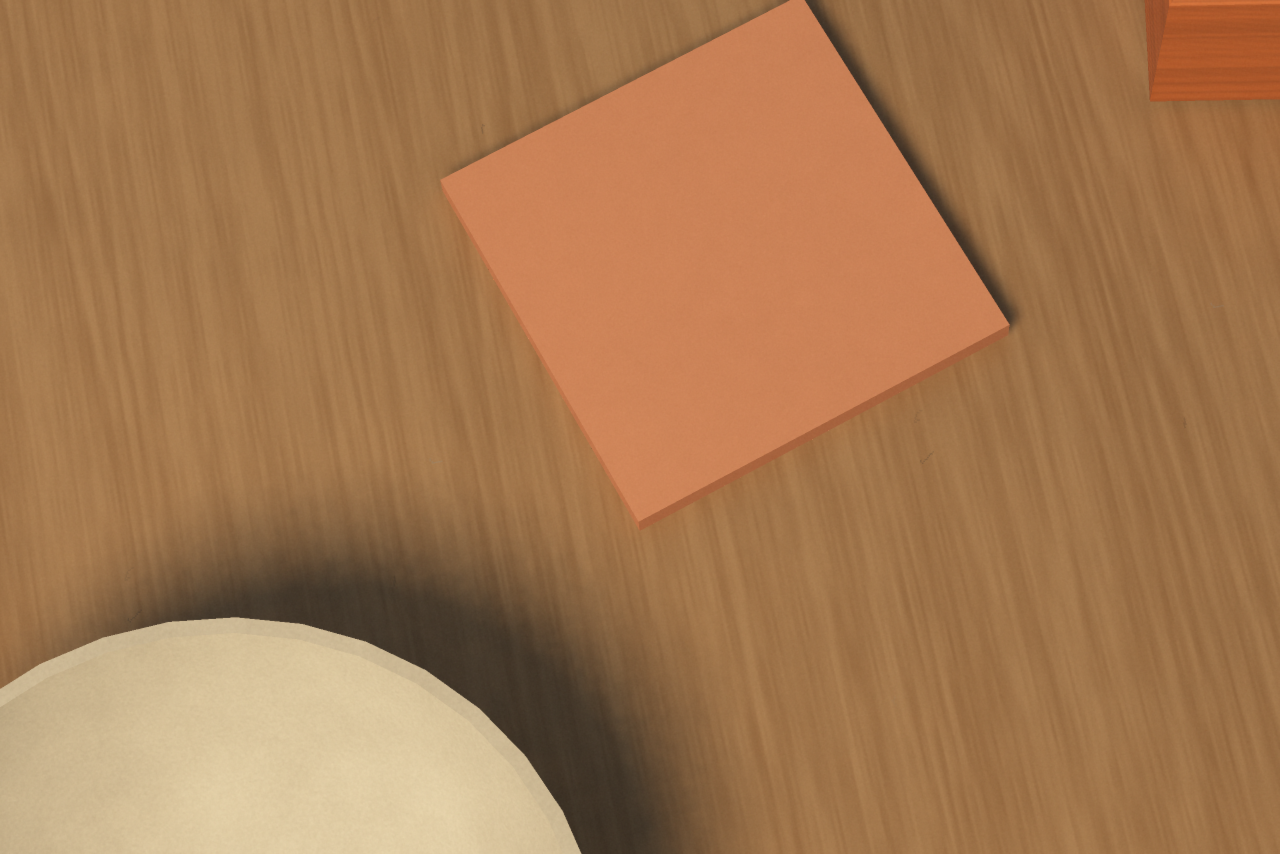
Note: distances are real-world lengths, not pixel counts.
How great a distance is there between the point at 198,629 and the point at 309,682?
2.3 centimetres

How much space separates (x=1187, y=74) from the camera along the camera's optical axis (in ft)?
2.471

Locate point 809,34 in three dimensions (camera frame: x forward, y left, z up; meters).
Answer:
(0.769, -0.035, 0.080)

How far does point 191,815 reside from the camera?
2.342ft

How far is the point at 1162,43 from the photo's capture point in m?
0.740

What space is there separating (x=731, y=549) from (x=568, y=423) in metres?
0.042

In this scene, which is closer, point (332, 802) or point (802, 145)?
point (332, 802)

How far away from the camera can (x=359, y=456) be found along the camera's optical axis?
747mm

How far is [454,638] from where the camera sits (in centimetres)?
73.3

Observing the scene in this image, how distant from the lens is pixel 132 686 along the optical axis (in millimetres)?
698

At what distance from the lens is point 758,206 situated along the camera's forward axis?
0.756 m

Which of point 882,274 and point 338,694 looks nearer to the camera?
point 338,694

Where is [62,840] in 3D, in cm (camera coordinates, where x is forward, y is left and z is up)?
(70.8, 10.9, -7.8)

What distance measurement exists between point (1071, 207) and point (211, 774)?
20.7 centimetres

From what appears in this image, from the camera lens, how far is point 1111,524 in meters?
0.736

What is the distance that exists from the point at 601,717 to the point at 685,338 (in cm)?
7.8

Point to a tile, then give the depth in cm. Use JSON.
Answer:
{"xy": [723, 261], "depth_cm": 75.2}

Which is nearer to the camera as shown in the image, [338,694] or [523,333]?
[338,694]
